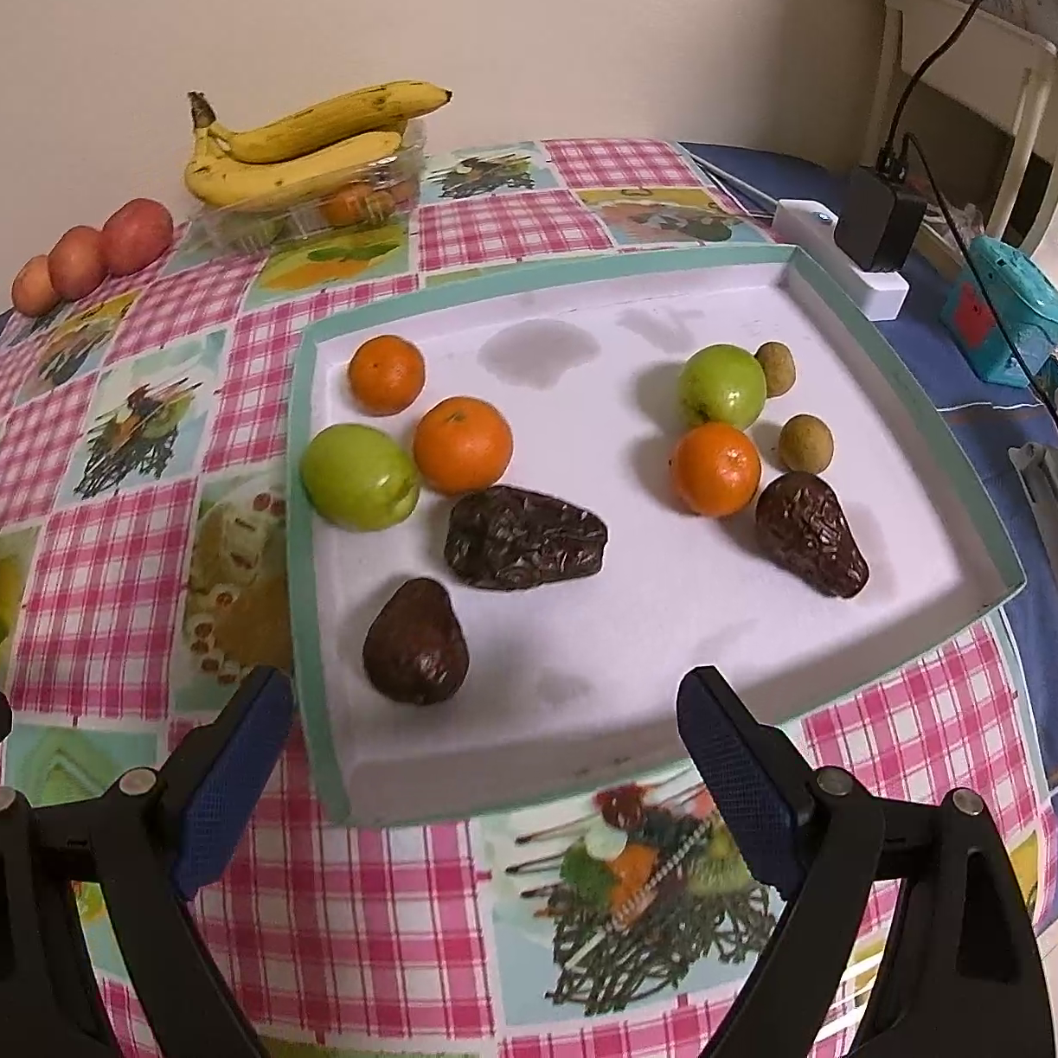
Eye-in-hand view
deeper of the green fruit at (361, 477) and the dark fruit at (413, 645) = The green fruit.
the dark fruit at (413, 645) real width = 3.3 centimeters.
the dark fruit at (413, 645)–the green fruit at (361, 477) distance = 6.7 centimeters.
